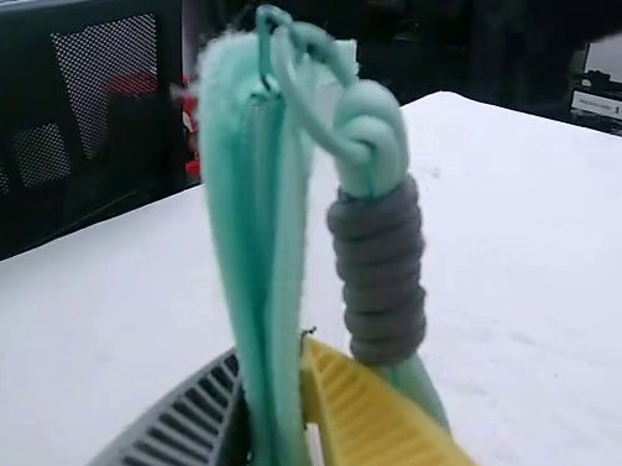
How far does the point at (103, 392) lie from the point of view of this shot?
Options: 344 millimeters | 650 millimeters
344 millimeters
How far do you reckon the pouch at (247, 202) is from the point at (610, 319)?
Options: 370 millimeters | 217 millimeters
370 millimeters
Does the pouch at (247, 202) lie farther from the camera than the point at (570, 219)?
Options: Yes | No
No
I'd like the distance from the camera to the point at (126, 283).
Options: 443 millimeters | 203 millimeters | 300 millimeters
443 millimeters
